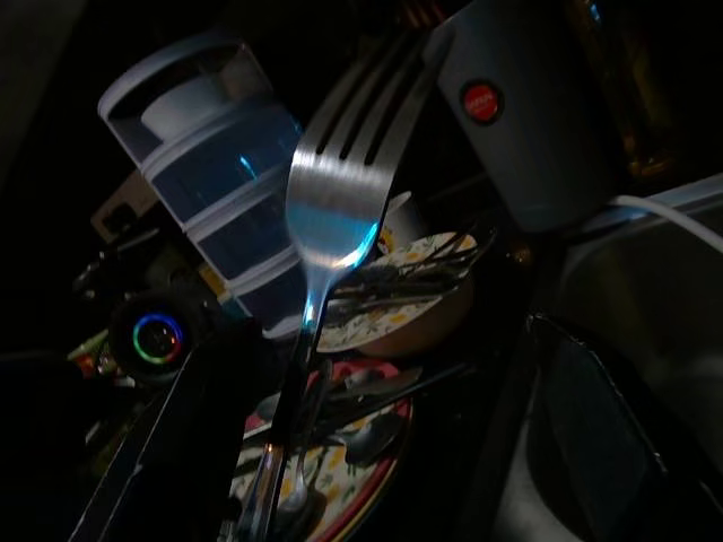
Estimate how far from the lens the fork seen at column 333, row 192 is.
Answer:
0.130 m
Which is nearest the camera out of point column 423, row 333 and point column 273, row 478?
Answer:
Point column 273, row 478
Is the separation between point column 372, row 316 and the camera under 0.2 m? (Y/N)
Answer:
N
